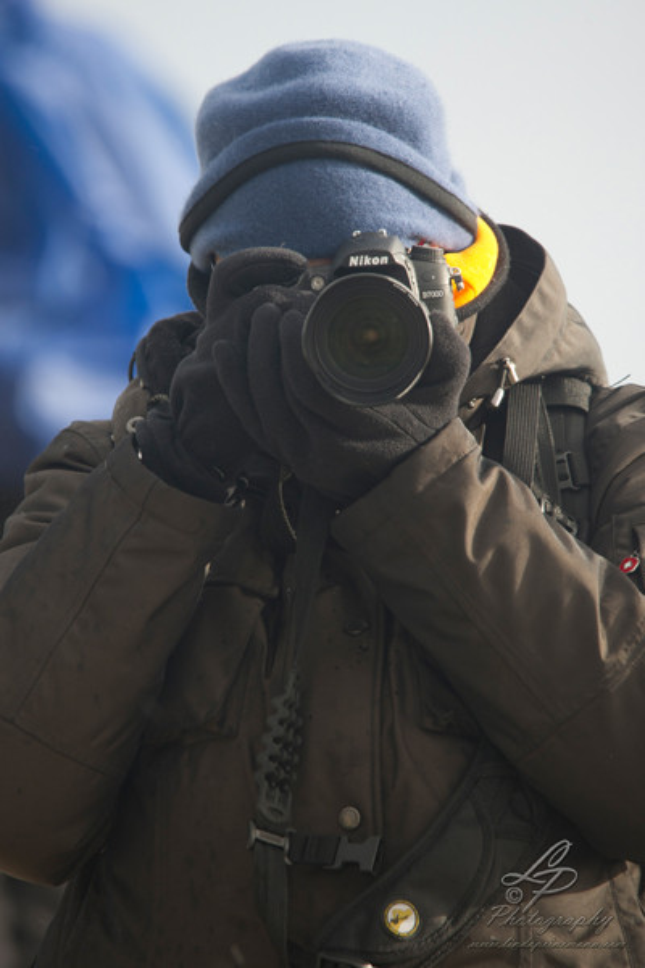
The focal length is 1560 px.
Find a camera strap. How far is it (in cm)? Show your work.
Pixel: (287, 742)
Endpoints: (284, 962), (310, 488)
Size in the image = √((310 − 284)² + (962 − 488)²) = 475 px
Physical size ≈ 31.1 cm
Distance from the camera = focal length × physical size ÷ size in the image = 1560 × 31.1 ÷ 475 = 102.1 cm
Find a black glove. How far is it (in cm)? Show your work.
Pixel: (313, 412)
Endpoints: (213, 350), (432, 434)
Size in the image = √((432 − 213)² + (434 − 350)²) = 235 px
Physical size ≈ 16.0 cm
Distance from the camera = focal length × physical size ÷ size in the image = 1560 × 16.0 ÷ 235 = 106.2 cm
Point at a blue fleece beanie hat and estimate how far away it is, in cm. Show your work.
Pixel: (324, 157)
Endpoints: (202, 166), (447, 147)
Size in the image = √((447 − 202)² + (166 − 147)²) = 246 px
Physical size ≈ 19.2 cm
Distance from the camera = focal length × physical size ÷ size in the image = 1560 × 19.2 ÷ 246 = 121.8 cm
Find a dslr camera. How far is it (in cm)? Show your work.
Pixel: (374, 317)
Endpoints: (337, 399), (413, 246)
Size in the image = √((413 − 337)² + (399 − 246)²) = 171 px
Physical size ≈ 11.5 cm
Distance from the camera = focal length × physical size ÷ size in the image = 1560 × 11.5 ÷ 171 = 104.9 cm
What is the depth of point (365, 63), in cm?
126.1
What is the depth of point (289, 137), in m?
1.201
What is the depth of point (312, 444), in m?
1.060
